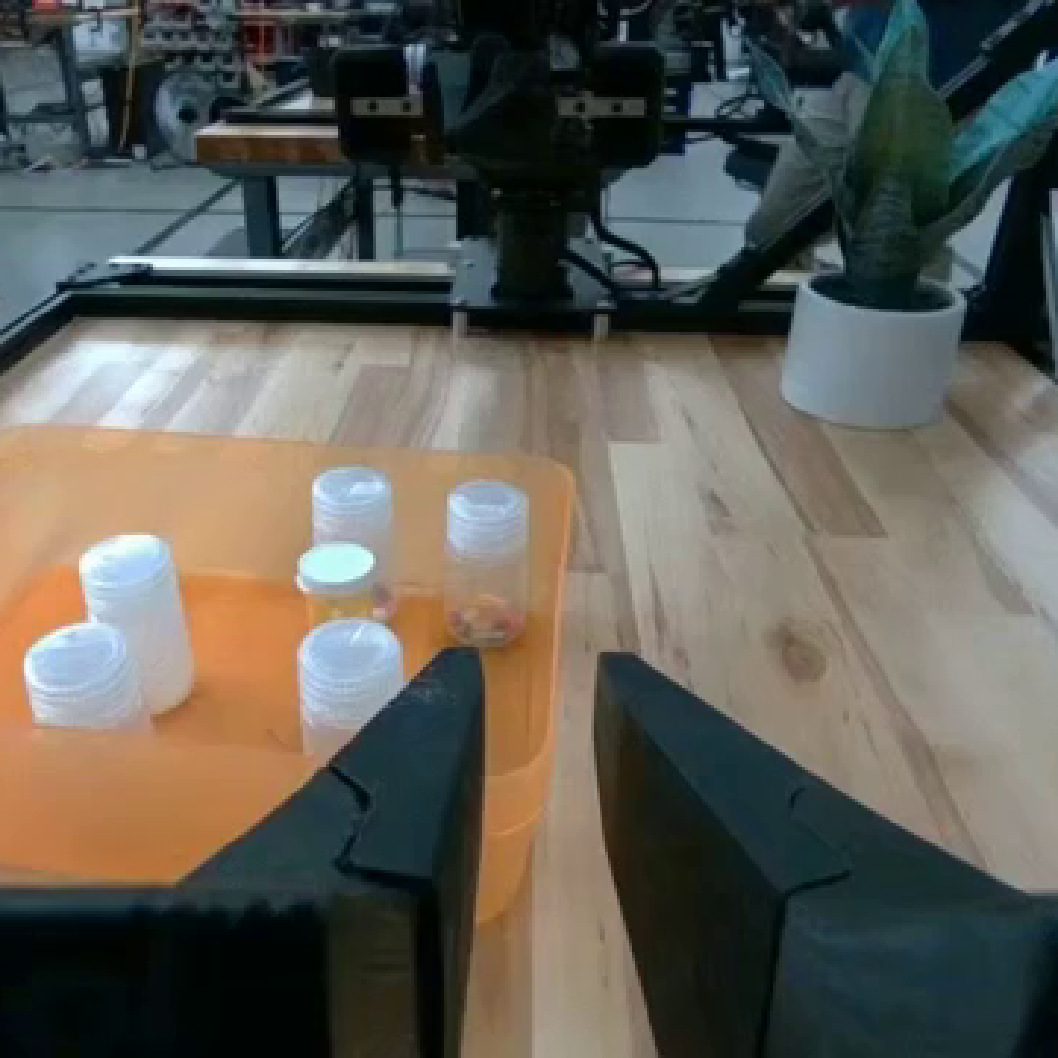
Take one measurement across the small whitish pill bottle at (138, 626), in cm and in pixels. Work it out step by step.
True span ≈ 6.6 cm
Opposite edges: (121, 535), (154, 711)
Span in pixels = √((154 - 121)² + (711 - 535)²) = 179 px
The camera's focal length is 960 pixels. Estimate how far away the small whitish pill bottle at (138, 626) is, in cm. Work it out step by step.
Depth = focal length · true span / span in pixels = 960 · 6.6 / 179 = 35.4 cm
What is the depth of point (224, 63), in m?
4.038
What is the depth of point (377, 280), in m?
0.787
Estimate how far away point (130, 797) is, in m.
0.260
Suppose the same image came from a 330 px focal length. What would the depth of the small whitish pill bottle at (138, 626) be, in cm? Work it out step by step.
Depth = focal length · true span / span in pixels = 330 · 6.6 / 179 = 12.2 cm
